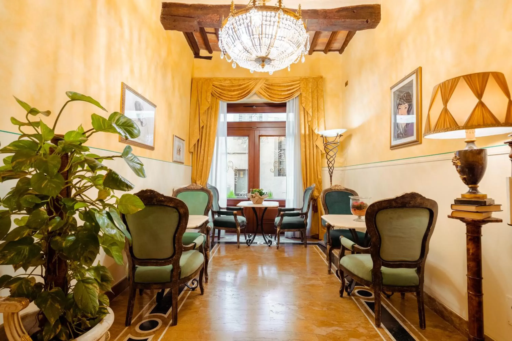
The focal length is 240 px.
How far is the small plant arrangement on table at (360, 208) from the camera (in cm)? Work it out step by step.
Endpoints: (359, 196), (359, 221)
True size ≈ 27.4 cm
Apparent size = 221 - 196 = 25 px
Distance = focal length * true size / apparent size = 240 * 27.4 / 25 = 263.0 cm
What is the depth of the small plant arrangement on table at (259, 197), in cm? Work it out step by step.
Endpoints: (248, 196), (267, 196)
True size ≈ 34.7 cm
Apparent size = 267 - 248 = 19 px
Distance = focal length * true size / apparent size = 240 * 34.7 / 19 = 438.3 cm
